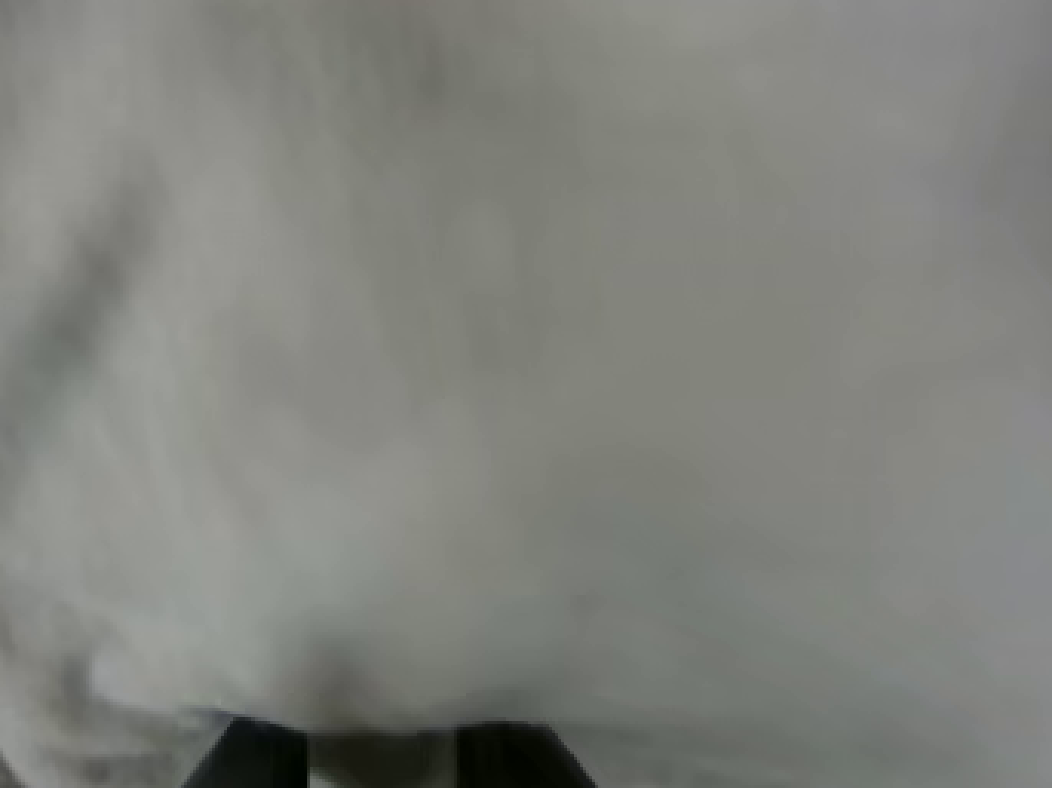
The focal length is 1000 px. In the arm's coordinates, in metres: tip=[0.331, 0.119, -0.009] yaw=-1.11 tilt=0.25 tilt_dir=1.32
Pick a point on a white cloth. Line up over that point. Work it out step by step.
White cloth: pixel (311, 268)
Going straight down, the gripper lands at: (407, 719)
Offset right in the picture ~ -0.010 m
Offset up in the picture ~ 0.044 m
Picture right, in the arm's axes = (cos(yaw), sin(yaw)) = (cos(-1.11), sin(-1.11)) = (0.445, -0.896)
Picture up, in the arm's axes = (-sin(yaw), cos(yaw)) = (0.896, 0.445)
Move = offset right * picture right + offset up * picture up = -0.010 * (0.445, -0.896) + 0.044 * (0.896, 0.445) = (0.035, 0.029) m
Target = tip + move = (0.331, 0.119) + (0.035, 0.029) = (0.366, 0.148) m
Distance to move = sqrt(0.035**2 + 0.029**2) = 0.045 m
Already lined up (within 0.02 m)? 0.045 >= 0.02, so no
